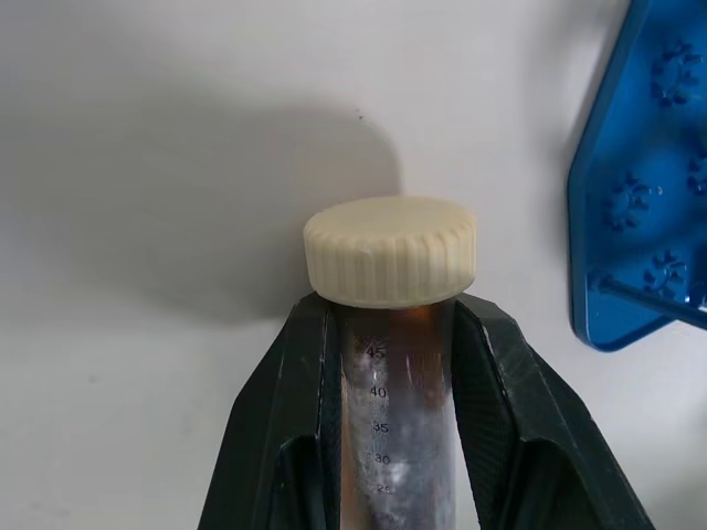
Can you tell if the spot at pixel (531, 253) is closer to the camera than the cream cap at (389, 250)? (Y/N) N.
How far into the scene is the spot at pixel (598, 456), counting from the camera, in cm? About 5.8cm.
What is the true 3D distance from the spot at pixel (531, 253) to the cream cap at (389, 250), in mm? About 72mm.
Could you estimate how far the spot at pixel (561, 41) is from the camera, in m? About 0.108m.
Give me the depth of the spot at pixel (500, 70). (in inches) About 4.1in.
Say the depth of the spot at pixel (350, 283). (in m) About 0.076m.
